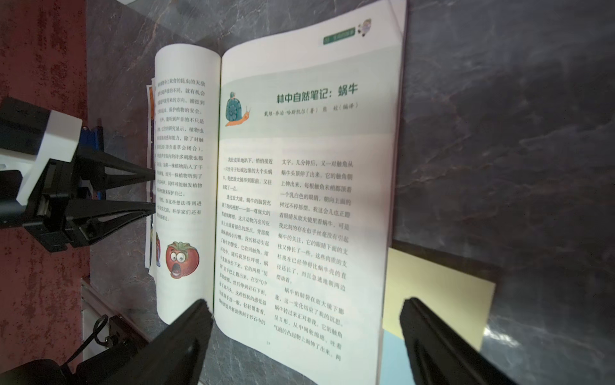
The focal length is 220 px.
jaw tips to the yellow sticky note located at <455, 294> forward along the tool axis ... 0.027 m
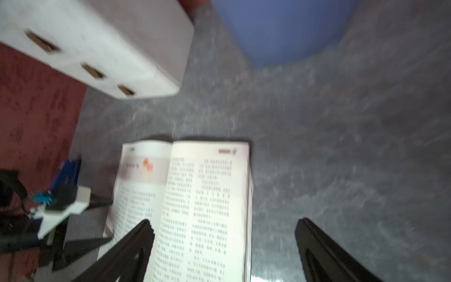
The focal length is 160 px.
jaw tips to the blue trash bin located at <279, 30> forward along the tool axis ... 0.173 m
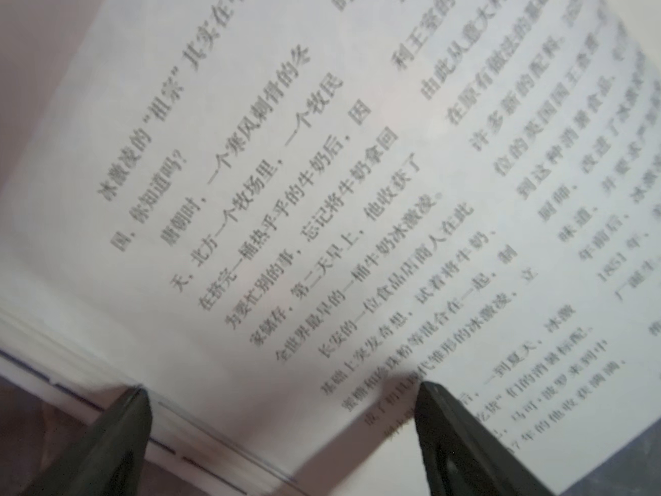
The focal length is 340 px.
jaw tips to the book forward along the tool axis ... 0.013 m
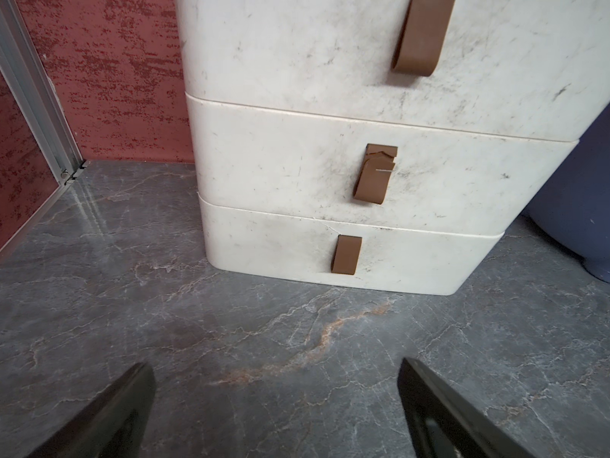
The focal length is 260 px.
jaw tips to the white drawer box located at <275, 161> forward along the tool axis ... 0.122 m
